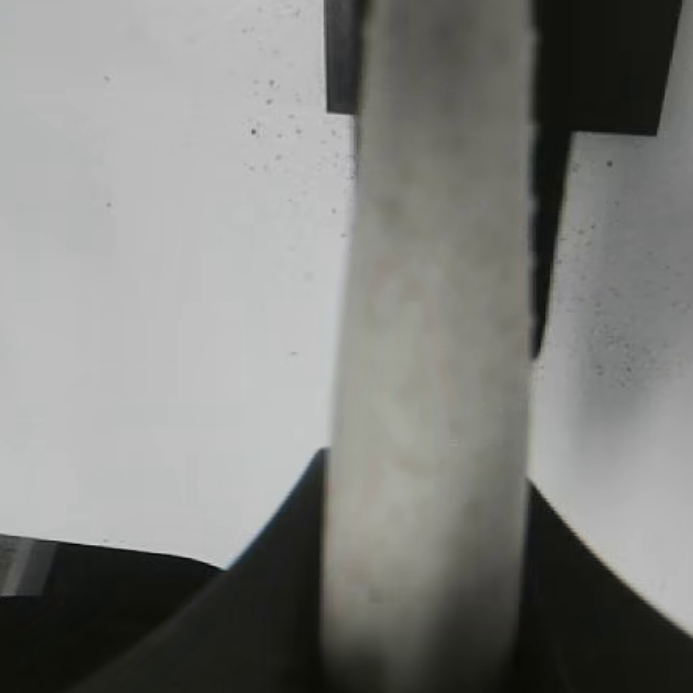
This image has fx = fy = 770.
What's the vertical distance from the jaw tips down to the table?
~100 millimeters
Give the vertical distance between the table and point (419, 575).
~137 millimeters
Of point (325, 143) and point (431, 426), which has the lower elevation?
point (325, 143)
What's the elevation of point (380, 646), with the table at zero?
~141 millimeters
